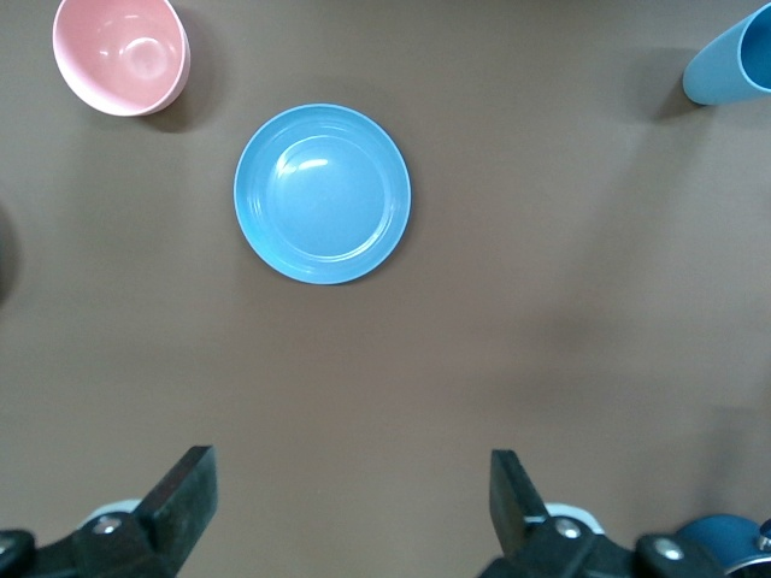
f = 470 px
fingertip-to-blue plate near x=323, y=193 displacement: Left by 6.1 centimetres / up by 12.8 centimetres / forward by 39.3 centimetres
